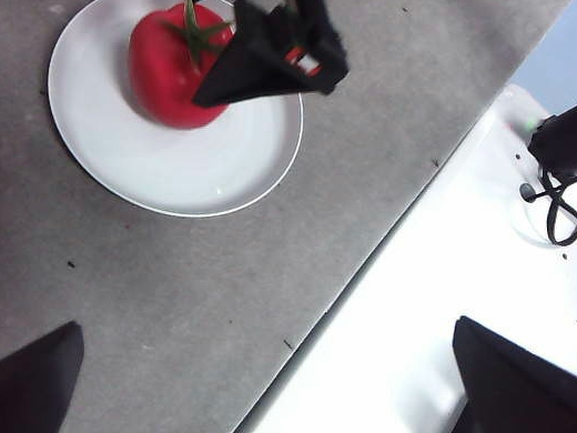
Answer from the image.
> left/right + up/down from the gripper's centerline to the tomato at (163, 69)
0.069 meters to the left, 0.043 meters up
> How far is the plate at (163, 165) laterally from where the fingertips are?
0.078 meters to the left
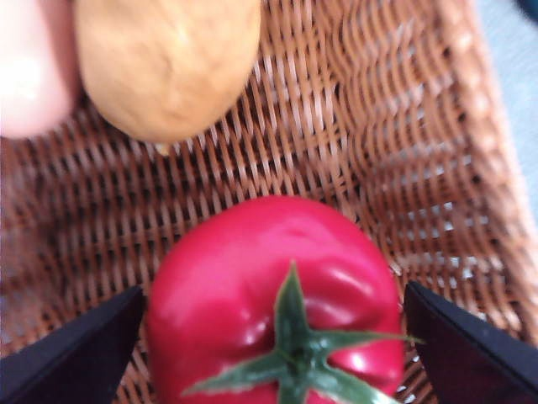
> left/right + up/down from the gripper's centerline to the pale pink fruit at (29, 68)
0.081 meters to the left, 0.068 meters up
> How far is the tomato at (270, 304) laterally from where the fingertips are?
0.002 meters to the left
